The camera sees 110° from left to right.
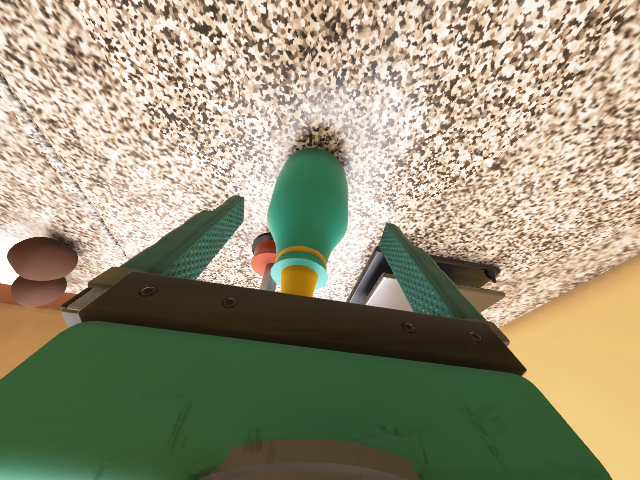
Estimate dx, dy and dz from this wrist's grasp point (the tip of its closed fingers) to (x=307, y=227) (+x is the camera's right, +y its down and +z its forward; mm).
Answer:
(-9, 3, 30)

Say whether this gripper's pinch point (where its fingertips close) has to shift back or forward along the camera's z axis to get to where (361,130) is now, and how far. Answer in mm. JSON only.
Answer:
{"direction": "forward", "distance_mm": 99}

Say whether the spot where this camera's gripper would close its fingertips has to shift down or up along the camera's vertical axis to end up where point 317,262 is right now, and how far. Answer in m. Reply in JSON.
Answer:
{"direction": "down", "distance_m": 0.038}

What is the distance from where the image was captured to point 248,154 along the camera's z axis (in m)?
0.341

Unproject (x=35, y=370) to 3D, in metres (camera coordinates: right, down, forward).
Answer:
(-0.055, 0.025, 0.044)

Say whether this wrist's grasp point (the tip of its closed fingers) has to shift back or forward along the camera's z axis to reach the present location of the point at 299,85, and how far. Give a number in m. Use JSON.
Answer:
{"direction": "forward", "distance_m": 0.066}

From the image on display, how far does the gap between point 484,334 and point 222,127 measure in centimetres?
36.0

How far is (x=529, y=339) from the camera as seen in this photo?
0.608m

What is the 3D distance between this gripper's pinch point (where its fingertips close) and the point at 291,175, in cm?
10.1

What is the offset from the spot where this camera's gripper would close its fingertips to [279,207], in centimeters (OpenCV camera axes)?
(-4.2, -2.1, 4.9)

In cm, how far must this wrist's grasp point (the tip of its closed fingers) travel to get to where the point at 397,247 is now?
7.6

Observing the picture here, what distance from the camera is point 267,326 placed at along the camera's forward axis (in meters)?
0.065

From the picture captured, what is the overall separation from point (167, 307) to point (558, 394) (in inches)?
32.79

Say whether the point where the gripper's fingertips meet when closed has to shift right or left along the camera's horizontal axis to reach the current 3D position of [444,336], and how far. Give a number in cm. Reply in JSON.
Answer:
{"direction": "right", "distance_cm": 4.6}

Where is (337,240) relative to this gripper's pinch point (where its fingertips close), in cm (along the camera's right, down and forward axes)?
(2.6, 1.7, 6.3)

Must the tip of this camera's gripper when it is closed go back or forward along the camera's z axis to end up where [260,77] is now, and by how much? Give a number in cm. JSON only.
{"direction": "forward", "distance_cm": 6.3}

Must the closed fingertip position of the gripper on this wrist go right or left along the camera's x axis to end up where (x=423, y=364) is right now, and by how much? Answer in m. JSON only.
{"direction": "right", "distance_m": 0.034}

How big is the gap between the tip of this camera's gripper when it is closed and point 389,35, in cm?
21.6

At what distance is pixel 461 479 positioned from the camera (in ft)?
0.140
